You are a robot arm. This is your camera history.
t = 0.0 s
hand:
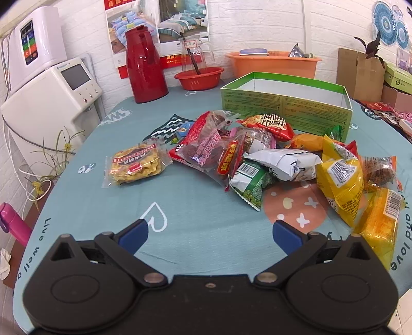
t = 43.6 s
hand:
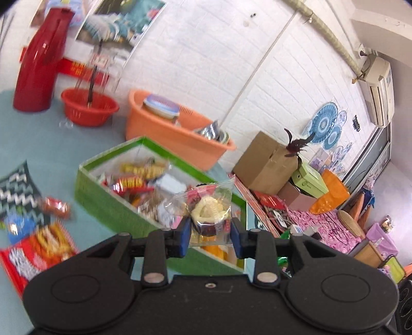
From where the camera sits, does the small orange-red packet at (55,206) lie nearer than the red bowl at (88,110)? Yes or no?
yes
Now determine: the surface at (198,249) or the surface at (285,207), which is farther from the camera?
the surface at (285,207)
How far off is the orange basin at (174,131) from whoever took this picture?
16.9 in
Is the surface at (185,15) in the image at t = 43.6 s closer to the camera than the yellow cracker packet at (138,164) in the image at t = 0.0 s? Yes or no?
no
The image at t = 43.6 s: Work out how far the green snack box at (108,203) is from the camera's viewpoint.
9.1 in
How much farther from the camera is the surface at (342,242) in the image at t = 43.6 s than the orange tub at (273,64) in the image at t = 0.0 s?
23.4 in
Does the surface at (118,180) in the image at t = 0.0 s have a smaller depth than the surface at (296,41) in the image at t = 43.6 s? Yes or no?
yes
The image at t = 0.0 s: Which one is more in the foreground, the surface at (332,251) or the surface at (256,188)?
the surface at (332,251)
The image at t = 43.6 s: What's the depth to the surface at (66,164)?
11.6 in
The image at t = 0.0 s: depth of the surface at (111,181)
11.5 in
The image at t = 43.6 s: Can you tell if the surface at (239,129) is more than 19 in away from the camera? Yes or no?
yes
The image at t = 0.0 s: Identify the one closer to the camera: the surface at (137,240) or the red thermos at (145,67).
the surface at (137,240)
